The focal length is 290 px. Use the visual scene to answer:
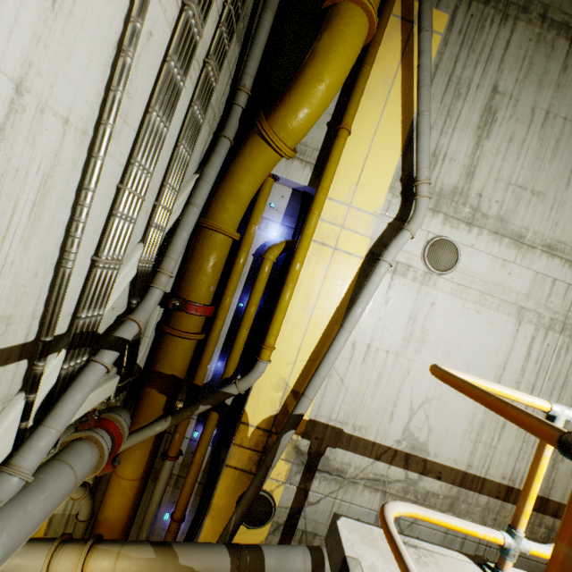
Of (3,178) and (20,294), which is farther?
(20,294)

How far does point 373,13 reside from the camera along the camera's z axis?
4.51 metres

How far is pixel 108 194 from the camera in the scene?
3.09 metres

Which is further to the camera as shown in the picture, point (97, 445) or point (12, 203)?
point (97, 445)

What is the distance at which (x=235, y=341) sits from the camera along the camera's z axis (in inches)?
234

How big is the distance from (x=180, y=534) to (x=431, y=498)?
5557mm

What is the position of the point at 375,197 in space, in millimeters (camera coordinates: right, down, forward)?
(1883, -1846, 5996)

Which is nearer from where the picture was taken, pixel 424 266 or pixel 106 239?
pixel 106 239

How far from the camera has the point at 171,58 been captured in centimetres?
316

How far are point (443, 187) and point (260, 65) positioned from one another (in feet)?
14.9

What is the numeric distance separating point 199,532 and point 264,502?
1.68 meters

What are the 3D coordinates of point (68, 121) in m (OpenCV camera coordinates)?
(-1.76, -1.32, 2.31)

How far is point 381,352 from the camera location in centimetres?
605

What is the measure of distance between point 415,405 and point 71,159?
6905 millimetres

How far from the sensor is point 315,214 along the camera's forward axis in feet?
18.1

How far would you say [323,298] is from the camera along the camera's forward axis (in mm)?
5973

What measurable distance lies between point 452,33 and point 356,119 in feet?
9.07

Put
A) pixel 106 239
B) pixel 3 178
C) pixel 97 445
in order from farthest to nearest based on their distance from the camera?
pixel 97 445 → pixel 106 239 → pixel 3 178

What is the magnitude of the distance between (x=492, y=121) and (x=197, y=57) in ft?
19.7

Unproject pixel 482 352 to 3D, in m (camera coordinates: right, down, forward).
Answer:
(4.23, 1.44, 6.16)

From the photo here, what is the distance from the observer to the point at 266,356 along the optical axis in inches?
218

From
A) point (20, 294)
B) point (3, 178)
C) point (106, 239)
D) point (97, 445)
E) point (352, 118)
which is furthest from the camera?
point (352, 118)

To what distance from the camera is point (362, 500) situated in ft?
20.0
